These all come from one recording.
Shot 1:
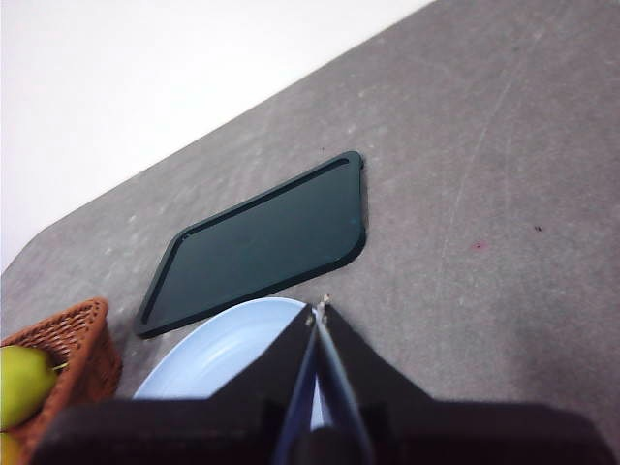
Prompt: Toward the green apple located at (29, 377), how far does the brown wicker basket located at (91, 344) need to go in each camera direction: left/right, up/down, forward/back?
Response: 7.8 centimeters to the left; 4.1 centimeters down; 3.7 centimeters forward.

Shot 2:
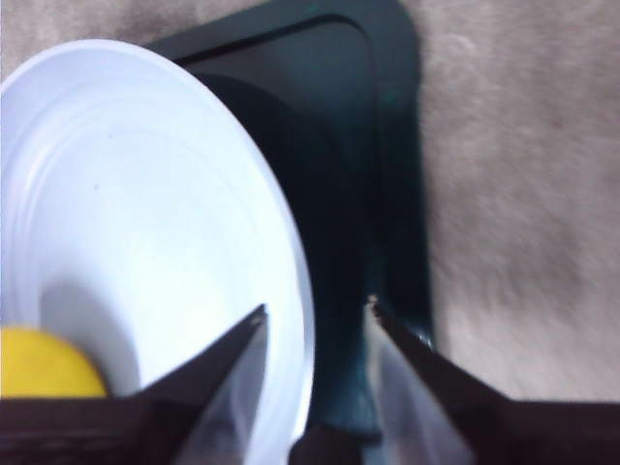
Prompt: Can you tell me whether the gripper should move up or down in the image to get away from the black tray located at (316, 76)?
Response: Down.

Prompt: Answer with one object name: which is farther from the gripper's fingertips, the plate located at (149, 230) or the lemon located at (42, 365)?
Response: The lemon.

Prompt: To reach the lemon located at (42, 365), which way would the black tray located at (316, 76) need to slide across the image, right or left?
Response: Left.

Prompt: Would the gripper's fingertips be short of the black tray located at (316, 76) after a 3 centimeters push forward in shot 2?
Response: Yep.

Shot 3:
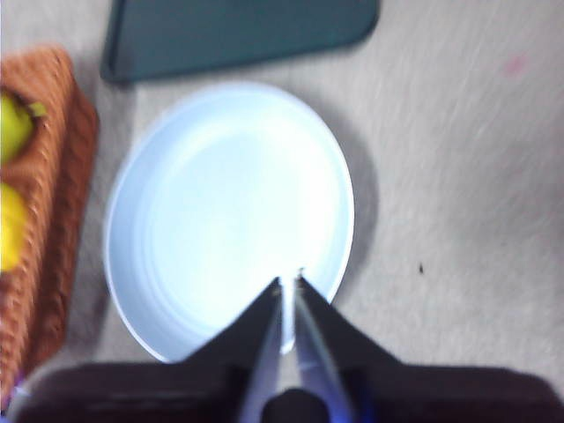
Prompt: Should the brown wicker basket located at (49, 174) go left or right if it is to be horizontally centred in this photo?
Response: Right.

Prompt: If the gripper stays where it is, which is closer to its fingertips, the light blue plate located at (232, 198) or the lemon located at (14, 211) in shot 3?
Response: The light blue plate.

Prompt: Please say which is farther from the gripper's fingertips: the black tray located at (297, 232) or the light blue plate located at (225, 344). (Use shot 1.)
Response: The black tray.

